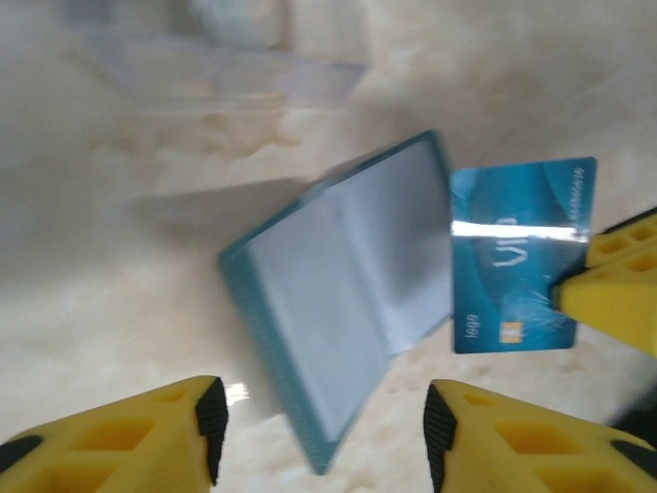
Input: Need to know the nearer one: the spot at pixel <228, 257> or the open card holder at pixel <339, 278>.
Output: The spot at pixel <228, 257>
